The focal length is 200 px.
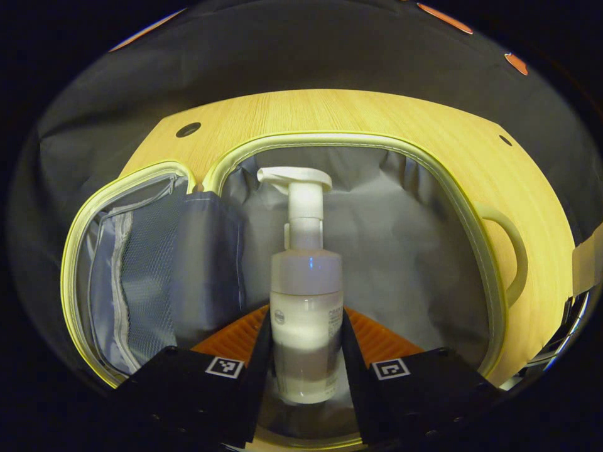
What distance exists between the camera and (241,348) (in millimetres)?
83

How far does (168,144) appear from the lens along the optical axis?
320 mm

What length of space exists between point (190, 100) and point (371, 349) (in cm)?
61.6

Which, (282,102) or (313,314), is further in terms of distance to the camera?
(282,102)

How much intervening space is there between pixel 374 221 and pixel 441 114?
0.467 m

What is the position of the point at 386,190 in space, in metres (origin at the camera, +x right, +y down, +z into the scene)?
(0.099, -0.047, 0.216)

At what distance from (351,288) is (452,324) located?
0.391 feet

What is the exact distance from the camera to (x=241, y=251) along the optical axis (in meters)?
0.182

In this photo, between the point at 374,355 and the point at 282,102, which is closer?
the point at 374,355

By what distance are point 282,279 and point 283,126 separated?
0.317 metres

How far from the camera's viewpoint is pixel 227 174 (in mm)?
178

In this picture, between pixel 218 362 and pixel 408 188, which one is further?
pixel 408 188

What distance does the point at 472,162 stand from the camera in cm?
26.7

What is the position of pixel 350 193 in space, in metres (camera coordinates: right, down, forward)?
(0.056, -0.043, 0.225)

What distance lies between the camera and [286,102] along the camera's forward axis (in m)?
0.369

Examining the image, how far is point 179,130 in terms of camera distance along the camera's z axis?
34.5 centimetres

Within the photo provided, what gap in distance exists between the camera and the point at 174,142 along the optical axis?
1.053 feet

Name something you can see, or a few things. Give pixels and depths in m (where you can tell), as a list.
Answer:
- mesh zip pocket (135, 289)
- carry handle (522, 258)
- pump bottle (306, 295): 0.101 m
- wooden table (346, 113): 0.339 m
- suitcase (475, 232): 0.120 m
- lid (95, 276)
